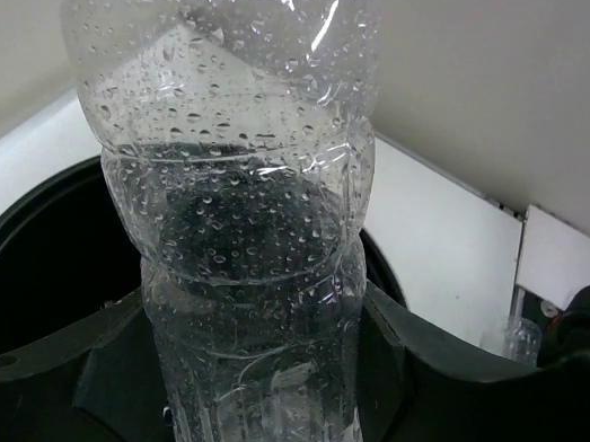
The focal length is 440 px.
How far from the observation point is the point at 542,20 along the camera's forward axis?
605mm

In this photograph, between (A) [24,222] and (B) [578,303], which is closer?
(A) [24,222]

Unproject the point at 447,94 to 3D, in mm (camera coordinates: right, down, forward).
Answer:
(249, -207, 729)

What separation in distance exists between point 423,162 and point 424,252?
192mm

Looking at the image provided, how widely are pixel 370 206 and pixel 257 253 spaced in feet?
1.861

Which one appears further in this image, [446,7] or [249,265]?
[446,7]

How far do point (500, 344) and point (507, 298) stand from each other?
0.085 metres

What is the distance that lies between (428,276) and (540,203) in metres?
0.316

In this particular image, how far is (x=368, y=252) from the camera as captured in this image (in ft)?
0.908

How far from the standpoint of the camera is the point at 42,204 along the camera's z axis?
0.749ft

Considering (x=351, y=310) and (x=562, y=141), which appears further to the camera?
(x=562, y=141)

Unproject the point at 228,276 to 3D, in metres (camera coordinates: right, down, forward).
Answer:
(-0.017, 0.015, 0.115)

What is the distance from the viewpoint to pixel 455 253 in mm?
672

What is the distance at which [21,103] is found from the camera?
56.7cm

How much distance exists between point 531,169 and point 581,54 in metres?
0.201

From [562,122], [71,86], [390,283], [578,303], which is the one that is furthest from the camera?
[562,122]

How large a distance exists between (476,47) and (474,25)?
0.108 feet

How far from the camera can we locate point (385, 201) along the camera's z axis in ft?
2.247

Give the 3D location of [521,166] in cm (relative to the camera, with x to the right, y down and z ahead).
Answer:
(38.7, -9.3, 75.8)

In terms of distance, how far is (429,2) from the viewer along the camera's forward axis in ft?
2.143

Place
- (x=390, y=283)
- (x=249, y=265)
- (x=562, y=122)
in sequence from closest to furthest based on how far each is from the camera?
(x=249, y=265) < (x=390, y=283) < (x=562, y=122)

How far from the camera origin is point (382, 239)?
641mm

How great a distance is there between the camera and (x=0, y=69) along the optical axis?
20.07 inches
